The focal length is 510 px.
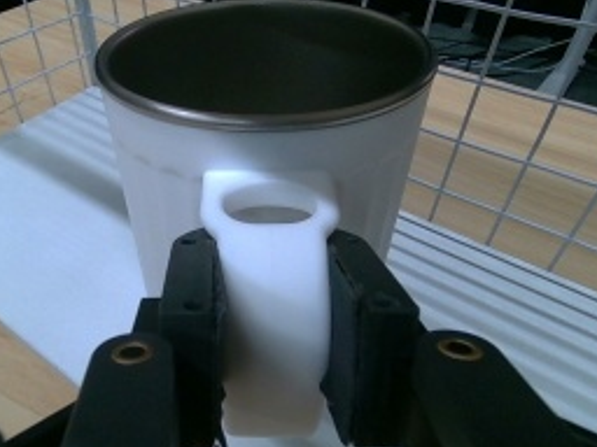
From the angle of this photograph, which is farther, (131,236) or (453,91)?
(453,91)

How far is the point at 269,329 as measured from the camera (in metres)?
0.080

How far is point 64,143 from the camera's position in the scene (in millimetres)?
281

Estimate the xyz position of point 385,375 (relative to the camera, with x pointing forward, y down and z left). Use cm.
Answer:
(7.4, 2.2, -1.2)

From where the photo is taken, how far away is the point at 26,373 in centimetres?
18.8

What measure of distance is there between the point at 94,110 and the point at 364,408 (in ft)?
0.953

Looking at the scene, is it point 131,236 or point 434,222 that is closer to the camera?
point 131,236

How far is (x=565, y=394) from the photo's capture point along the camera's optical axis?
192mm

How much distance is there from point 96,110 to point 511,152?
25.7 centimetres

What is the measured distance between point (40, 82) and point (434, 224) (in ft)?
0.957

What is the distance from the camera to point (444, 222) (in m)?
0.270

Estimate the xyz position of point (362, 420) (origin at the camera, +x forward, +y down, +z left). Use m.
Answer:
(0.077, 0.029, -0.009)

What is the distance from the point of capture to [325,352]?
8.3 centimetres

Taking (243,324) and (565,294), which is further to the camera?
(565,294)

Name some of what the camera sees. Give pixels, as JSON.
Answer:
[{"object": "mug", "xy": [267, 150]}]

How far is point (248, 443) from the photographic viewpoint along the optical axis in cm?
16.6

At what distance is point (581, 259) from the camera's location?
26.0cm

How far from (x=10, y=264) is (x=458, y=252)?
201mm
